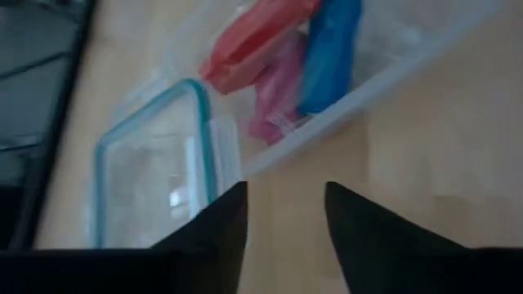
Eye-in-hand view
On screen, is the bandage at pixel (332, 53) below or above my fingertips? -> The bandage at pixel (332, 53) appears above the fingertips in the frame.
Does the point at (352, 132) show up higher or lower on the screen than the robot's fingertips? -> In the shot, the point at (352, 132) appears higher than the robot's fingertips.
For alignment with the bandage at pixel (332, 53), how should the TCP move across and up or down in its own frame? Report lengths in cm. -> The offset is 4.7 cm right and 5.5 cm up.
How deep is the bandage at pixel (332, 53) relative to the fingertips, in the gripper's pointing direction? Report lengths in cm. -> The bandage at pixel (332, 53): 13.7 cm.
